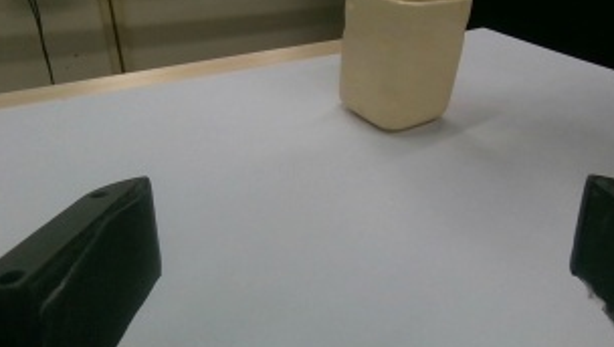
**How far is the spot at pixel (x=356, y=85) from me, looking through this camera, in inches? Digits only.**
14.8

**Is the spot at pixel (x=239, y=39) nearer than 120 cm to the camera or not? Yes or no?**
no

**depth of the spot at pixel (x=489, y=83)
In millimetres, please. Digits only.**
481

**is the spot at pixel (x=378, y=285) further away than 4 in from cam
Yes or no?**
yes

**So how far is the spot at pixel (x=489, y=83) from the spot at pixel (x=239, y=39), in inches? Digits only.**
52.7

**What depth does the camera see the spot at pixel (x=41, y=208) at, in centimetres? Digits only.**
27.4

